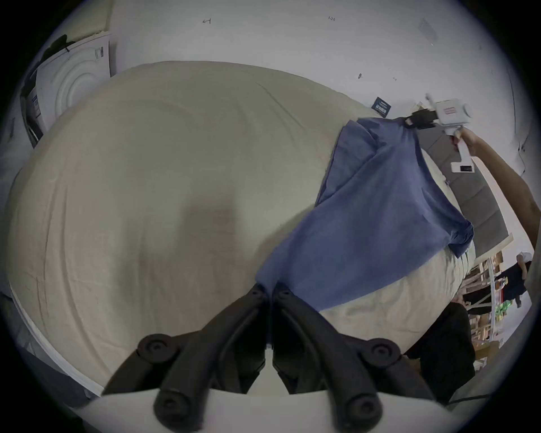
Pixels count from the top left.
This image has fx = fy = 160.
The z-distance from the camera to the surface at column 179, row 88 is 10 inches.
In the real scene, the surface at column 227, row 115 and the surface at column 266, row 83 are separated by 12 inches, point to point.
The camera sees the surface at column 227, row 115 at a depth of 9 inches.
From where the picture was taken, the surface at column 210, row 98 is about 9 inches away.
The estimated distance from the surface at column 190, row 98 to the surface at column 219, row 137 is 6 inches.
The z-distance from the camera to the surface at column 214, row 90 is 10 inches.
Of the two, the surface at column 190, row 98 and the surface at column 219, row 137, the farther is the surface at column 190, row 98.
